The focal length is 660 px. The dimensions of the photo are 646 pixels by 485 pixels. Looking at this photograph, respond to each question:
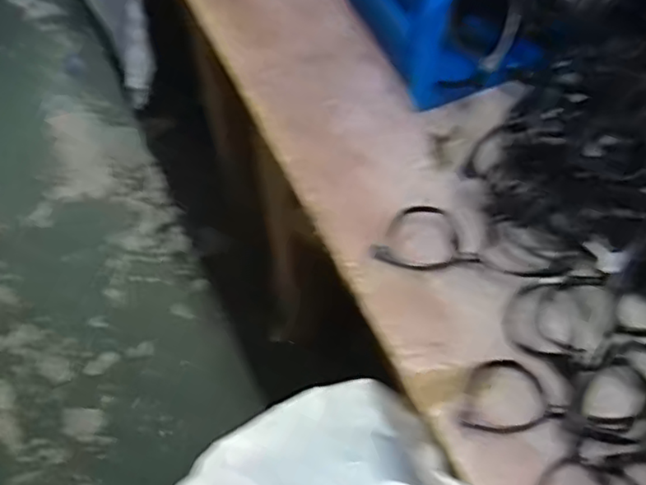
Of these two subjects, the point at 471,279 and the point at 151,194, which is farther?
the point at 151,194

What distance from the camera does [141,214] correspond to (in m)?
1.355

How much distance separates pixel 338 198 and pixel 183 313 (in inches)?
32.40

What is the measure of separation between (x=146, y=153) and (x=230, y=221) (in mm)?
274

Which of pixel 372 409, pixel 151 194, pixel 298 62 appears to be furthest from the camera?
pixel 151 194

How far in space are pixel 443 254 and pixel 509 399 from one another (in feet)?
0.364

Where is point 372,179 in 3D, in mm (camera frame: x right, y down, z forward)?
(40, -51, 526)

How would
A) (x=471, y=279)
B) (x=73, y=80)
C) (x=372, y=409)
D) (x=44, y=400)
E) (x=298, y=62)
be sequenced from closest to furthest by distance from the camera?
(x=471, y=279), (x=372, y=409), (x=298, y=62), (x=44, y=400), (x=73, y=80)

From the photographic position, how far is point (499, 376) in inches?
17.82

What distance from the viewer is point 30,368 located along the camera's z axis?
3.893 feet

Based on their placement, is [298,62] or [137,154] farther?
[137,154]

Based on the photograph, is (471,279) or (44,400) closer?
(471,279)

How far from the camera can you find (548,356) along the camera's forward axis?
0.457 meters

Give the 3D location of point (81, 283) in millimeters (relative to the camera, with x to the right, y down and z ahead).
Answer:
(-470, 80, 1271)

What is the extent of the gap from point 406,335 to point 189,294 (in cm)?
89.8

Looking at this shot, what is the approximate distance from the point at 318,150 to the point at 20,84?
4.058ft

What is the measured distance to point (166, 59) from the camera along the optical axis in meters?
1.418

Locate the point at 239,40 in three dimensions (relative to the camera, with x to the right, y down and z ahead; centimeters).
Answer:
(-7.5, -18.3, 59.5)

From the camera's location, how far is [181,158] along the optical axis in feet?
4.583

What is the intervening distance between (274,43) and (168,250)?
805 mm

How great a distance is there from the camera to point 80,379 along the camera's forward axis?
1.192 meters

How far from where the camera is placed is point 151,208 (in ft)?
4.475

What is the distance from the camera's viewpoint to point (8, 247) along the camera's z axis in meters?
1.299
